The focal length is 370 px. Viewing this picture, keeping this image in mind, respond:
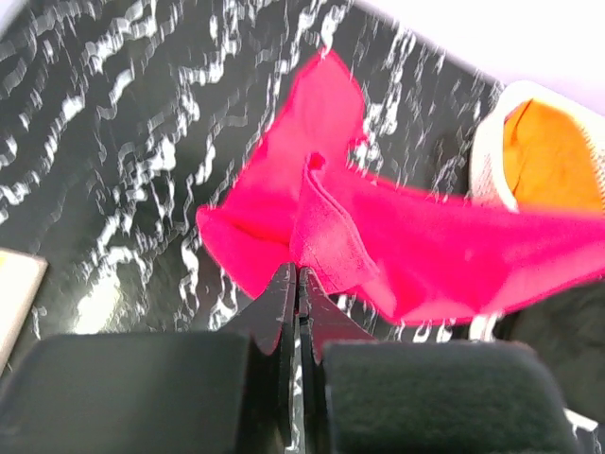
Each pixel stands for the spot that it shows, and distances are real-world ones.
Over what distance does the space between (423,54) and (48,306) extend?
699 millimetres

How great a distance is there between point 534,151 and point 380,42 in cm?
33.1

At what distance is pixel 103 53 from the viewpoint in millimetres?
485

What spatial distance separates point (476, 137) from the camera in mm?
624

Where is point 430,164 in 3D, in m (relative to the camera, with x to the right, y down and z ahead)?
(0.214, -0.112, 0.620)

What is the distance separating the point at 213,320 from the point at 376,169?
33.3cm

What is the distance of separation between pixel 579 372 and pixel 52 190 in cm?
73.5

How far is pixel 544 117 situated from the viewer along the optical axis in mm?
633

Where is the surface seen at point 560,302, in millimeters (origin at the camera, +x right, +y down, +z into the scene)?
(382, 107, 544)

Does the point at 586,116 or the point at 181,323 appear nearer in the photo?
the point at 181,323

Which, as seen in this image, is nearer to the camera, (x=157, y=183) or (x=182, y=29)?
(x=157, y=183)

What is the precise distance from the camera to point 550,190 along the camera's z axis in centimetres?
63.4

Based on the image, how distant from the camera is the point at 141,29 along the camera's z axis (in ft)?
1.670

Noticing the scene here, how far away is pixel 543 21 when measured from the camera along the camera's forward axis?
1.888ft

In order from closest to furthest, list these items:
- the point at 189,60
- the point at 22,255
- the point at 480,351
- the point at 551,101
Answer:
the point at 480,351, the point at 22,255, the point at 189,60, the point at 551,101

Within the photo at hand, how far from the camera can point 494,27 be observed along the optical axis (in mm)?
610

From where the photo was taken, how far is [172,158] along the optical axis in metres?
0.484
